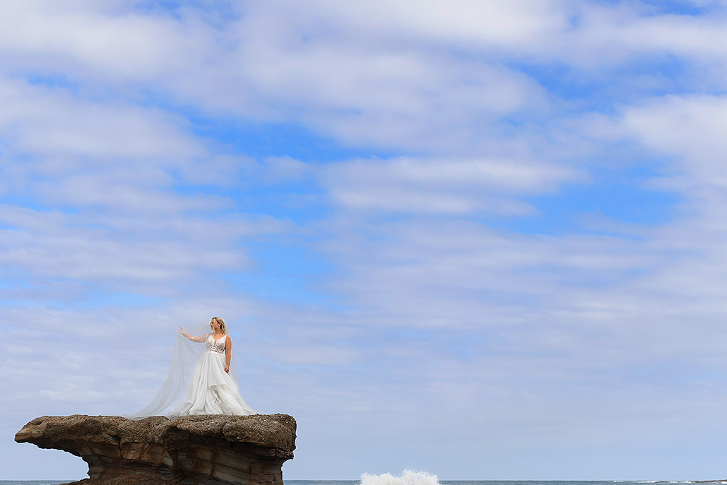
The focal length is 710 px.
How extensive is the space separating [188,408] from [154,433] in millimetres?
1030

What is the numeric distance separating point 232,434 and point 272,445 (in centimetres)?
72

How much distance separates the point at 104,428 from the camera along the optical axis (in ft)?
43.4

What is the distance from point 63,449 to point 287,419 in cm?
466

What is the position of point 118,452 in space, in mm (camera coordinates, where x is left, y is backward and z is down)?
(4682, -13364, 4024)

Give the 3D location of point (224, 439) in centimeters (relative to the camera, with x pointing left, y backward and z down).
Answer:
(248, -1248, 351)

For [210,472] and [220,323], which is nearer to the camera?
[210,472]

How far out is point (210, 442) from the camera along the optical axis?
1260 cm

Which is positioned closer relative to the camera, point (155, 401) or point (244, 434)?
point (244, 434)

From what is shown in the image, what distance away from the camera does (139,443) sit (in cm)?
1331

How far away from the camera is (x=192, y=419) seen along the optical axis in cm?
1266

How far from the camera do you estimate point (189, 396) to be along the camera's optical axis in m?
14.3

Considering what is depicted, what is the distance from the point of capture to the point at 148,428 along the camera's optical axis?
1334cm

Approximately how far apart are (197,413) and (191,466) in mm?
1156

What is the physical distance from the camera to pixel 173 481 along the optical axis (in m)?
12.9

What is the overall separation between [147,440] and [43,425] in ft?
6.55

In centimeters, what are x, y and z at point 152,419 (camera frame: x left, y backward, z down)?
(408, -1359, 344)

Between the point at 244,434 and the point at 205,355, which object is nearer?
the point at 244,434

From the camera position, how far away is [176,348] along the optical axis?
14.9 m

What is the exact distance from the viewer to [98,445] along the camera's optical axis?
1336cm

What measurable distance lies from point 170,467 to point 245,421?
6.58ft
